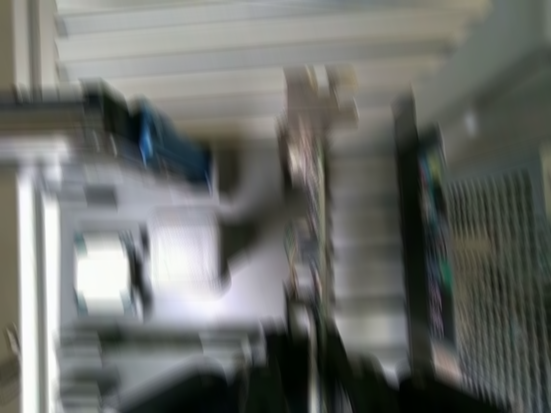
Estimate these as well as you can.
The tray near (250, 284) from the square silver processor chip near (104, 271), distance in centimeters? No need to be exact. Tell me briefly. Close to 11 centimeters.
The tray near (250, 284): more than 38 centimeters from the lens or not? No
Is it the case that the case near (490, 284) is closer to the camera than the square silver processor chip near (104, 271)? Yes
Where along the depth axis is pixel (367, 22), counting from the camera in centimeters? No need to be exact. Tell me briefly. 27 centimeters from the camera.
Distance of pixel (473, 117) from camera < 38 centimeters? Yes
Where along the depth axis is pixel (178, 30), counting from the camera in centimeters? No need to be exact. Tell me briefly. About 28 centimeters from the camera.
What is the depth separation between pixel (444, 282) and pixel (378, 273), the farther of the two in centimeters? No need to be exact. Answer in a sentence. Depth difference is 4 centimeters.
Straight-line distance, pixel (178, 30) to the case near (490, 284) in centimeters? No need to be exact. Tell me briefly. ~29 centimeters
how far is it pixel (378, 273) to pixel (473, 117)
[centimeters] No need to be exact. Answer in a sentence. That's roughly 14 centimeters.
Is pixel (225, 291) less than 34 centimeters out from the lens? Yes
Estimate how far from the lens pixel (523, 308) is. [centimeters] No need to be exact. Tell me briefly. Close to 14 centimeters.
